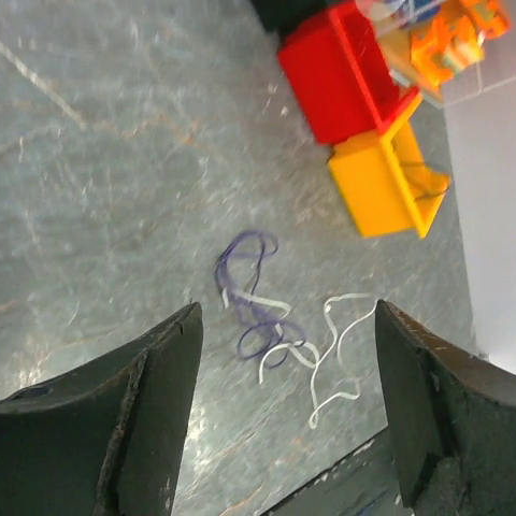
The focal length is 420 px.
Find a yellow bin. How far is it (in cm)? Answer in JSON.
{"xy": [392, 194], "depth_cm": 44.4}
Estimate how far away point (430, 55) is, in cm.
67.9
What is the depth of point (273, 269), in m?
0.38
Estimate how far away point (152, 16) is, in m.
0.31
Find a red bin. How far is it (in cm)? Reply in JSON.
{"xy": [333, 63], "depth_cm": 39.2}
